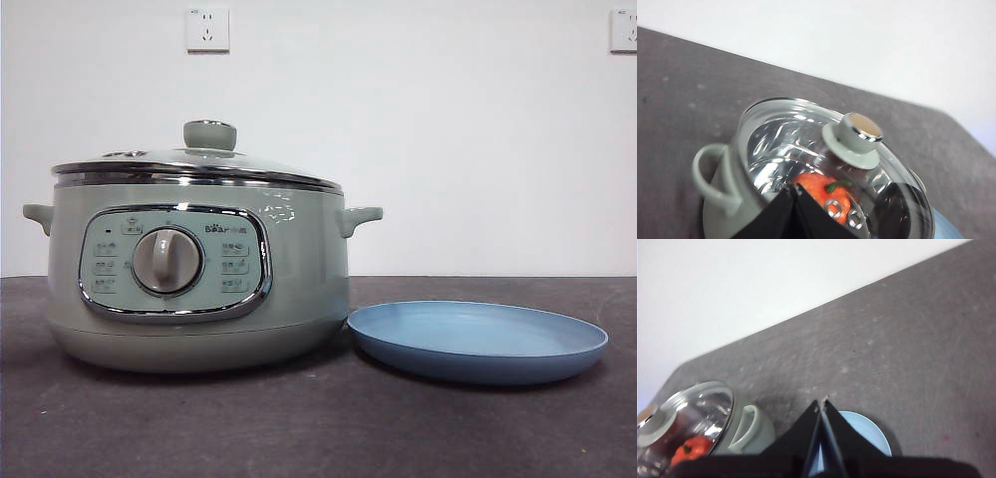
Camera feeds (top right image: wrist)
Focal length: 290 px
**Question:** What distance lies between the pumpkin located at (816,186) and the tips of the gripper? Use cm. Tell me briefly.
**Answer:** 23.4 cm, roughly.

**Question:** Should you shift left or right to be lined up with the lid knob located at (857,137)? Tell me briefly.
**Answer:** From what I can see, right.

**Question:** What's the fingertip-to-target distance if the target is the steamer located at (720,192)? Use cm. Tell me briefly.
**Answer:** Distance is 14.5 cm.

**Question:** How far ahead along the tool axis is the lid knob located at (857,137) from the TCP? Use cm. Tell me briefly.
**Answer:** Around 15.4 cm forward.

